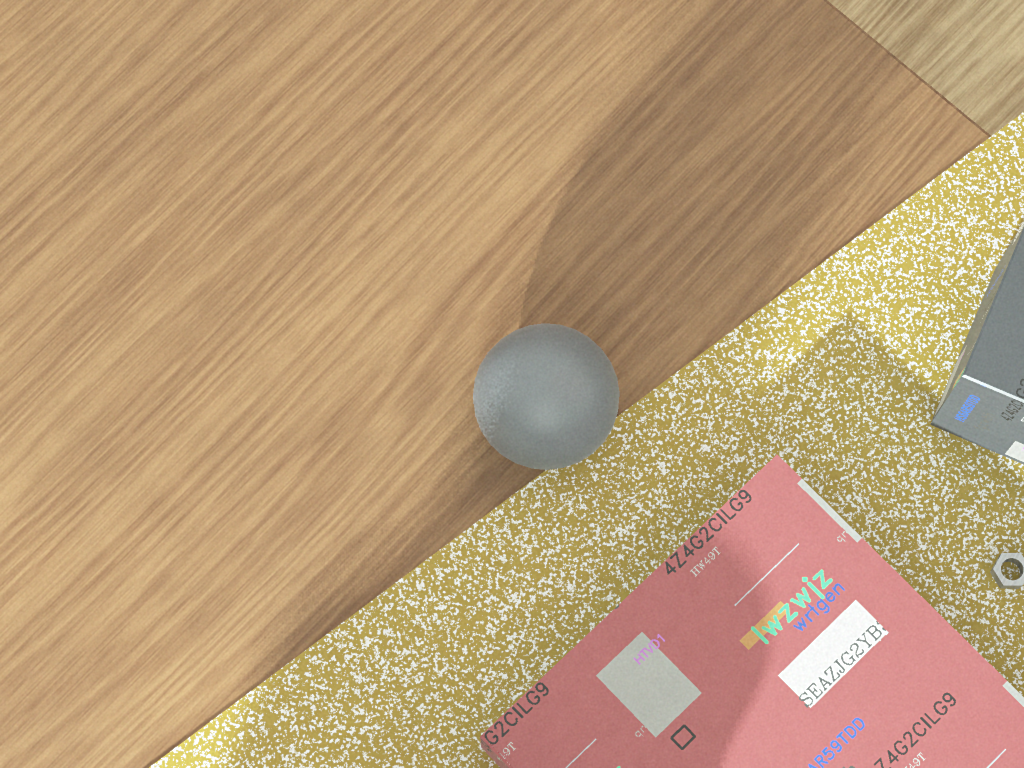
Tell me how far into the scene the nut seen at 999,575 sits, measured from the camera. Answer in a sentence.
Looking through the camera, the nut seen at 999,575 is about 35.3 in away.
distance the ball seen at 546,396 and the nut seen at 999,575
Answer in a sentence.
The nut seen at 999,575 lies at a distance from the ball seen at 546,396 of about 7.6 in.
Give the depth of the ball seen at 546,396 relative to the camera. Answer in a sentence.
From the lens, the ball seen at 546,396 is about 34.1 in away.
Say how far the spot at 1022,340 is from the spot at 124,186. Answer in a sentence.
The spot at 1022,340 and the spot at 124,186 sit about 14.5 in from each other.
